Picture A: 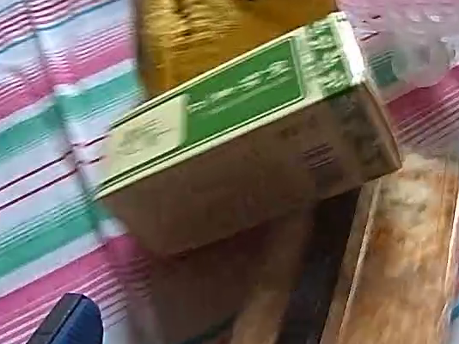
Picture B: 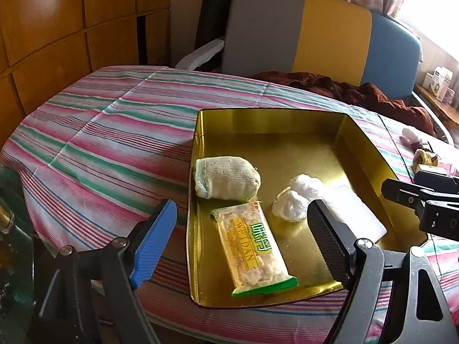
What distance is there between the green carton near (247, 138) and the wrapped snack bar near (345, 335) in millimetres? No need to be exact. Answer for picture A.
50

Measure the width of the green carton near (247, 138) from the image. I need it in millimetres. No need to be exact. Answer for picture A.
40

